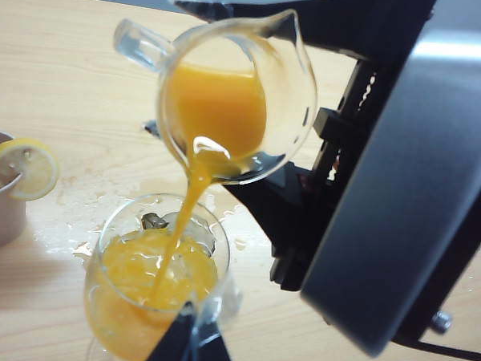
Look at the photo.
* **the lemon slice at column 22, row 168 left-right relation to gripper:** Left
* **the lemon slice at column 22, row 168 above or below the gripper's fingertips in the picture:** Above
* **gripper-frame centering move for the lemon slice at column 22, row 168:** Left 16.4 centimeters / down 6.5 centimeters
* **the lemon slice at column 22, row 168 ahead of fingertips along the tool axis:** 19.8 centimeters
